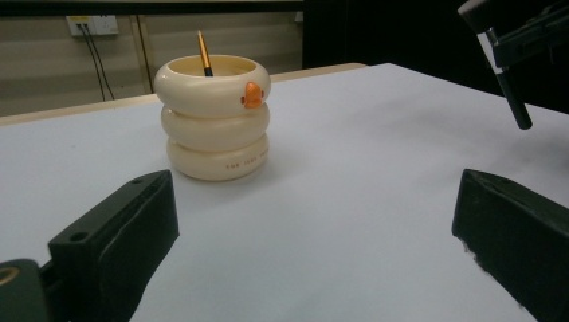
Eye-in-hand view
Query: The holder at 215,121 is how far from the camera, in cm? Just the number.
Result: 24.4
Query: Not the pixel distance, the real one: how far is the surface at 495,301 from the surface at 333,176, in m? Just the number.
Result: 0.159
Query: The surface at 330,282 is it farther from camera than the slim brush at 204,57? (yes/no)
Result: no
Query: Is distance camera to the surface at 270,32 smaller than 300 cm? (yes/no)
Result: yes
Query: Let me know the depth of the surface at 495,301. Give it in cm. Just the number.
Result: 18.7
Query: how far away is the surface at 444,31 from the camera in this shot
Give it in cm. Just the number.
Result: 104.6
